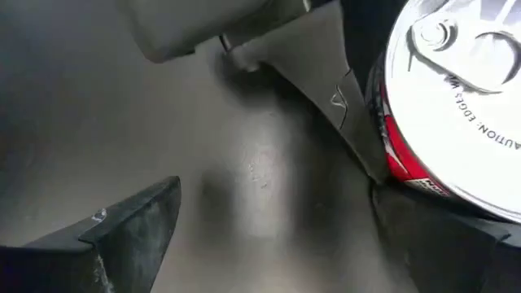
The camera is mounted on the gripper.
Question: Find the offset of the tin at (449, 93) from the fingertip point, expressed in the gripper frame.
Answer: Right by 4.3 cm, up by 4.4 cm and back by 2.1 cm

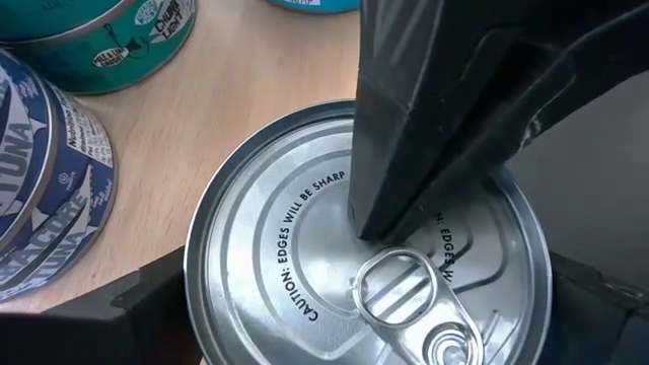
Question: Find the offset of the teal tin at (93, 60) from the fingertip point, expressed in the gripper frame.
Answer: Left by 10.3 cm, up by 5.8 cm and forward by 4.1 cm

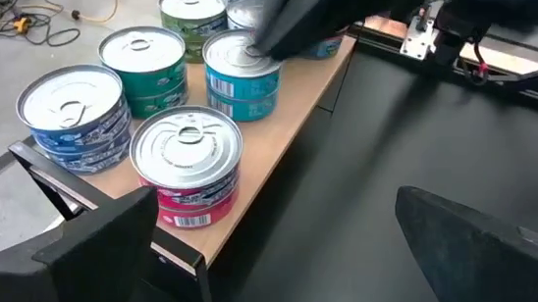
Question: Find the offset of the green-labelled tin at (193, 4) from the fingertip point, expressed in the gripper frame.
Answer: Left by 8.1 cm, up by 8.3 cm and forward by 32.8 cm

